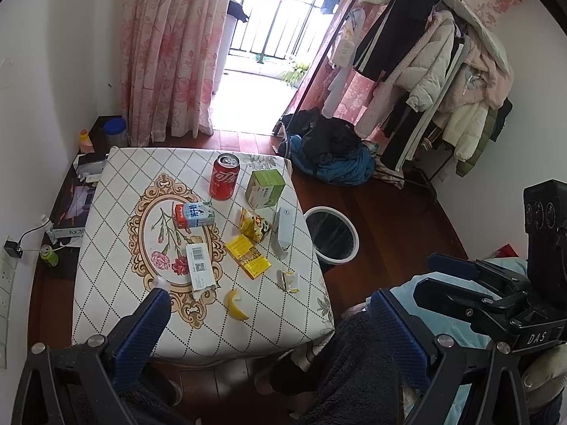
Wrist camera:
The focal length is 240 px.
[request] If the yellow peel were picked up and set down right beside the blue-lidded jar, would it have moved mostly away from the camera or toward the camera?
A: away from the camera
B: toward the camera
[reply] A
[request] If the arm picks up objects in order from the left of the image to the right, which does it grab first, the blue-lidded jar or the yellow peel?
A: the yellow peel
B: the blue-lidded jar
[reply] B
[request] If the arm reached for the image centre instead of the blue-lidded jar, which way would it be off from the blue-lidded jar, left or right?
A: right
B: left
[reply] A
